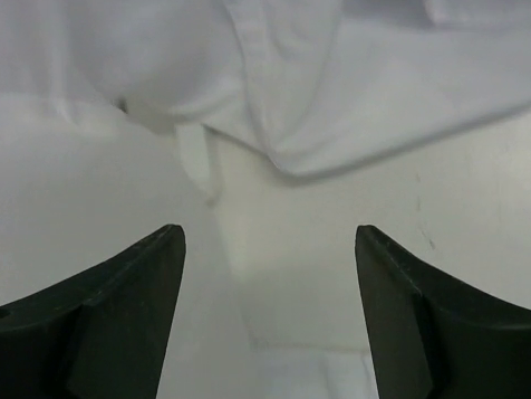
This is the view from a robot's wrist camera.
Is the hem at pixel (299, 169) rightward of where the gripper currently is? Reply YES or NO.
YES
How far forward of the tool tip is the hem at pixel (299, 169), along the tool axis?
Approx. 6.9 in
